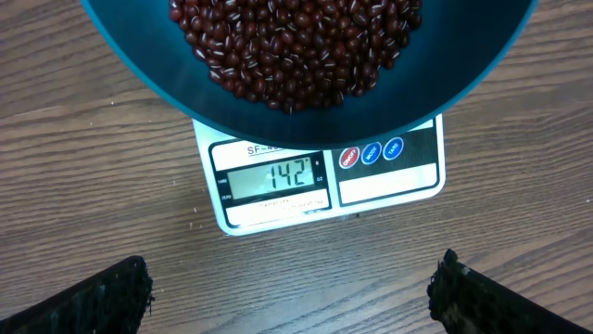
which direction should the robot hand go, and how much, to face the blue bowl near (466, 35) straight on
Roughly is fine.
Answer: About 71 millimetres to the right and 67 millimetres up.
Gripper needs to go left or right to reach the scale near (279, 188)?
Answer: It's left for the scale.
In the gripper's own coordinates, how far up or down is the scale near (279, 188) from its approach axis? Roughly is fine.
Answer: The up/down move of the end effector in its own frame that lines it up with the scale near (279, 188) is 24 millimetres down.
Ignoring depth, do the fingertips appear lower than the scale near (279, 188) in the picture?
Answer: Yes.
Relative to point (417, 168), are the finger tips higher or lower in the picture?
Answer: In the picture, the finger tips appear lower than point (417, 168).
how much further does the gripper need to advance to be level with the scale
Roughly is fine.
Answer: Estimated 95 millimetres.
